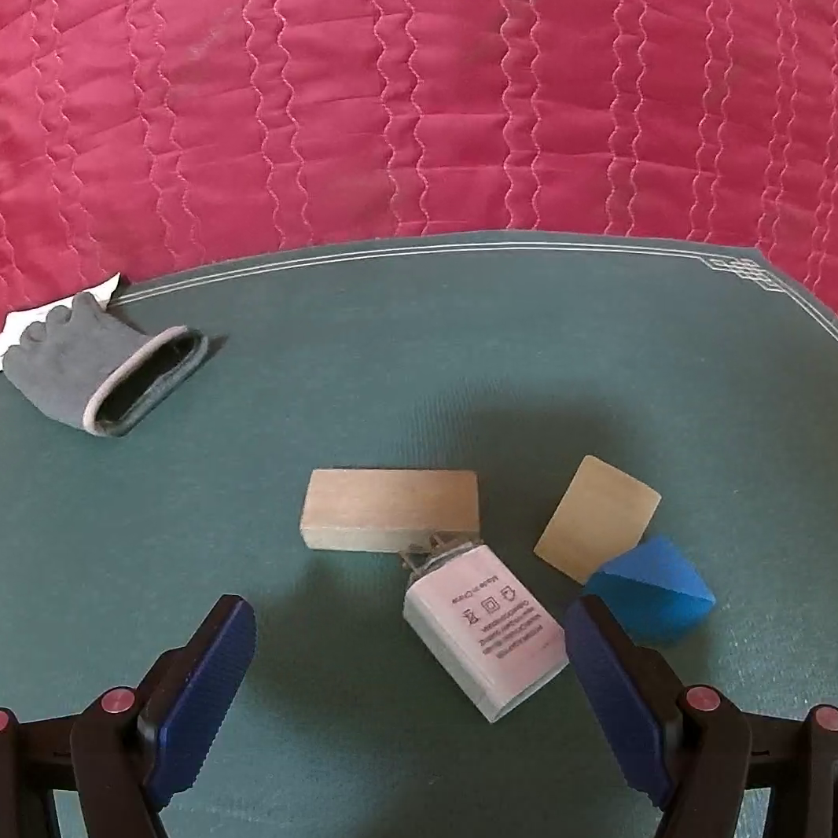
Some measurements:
Depth to the pale oblong wooden block near (391,509), please. (Unit: centimeters) Roughly is fine. Write numbers in words. -> Sixteen centimetres
Depth to the tan square block near (596,516), please. (Unit: centimeters) Roughly is fine. Write numbers in words. -> Fifteen centimetres
Depth to the blue faceted block near (654,600), please. (Unit: centimeters) Roughly is fine. Write numbers in words. -> Twelve centimetres
Depth to the white plug adapter near (483,630), please. (Unit: centimeters) Roughly is fine. Write numbers in words. -> Twelve centimetres
Depth to the green mat near (333,820), please. (Unit: centimeters) Roughly is fine. Write numbers in words. -> Ten centimetres
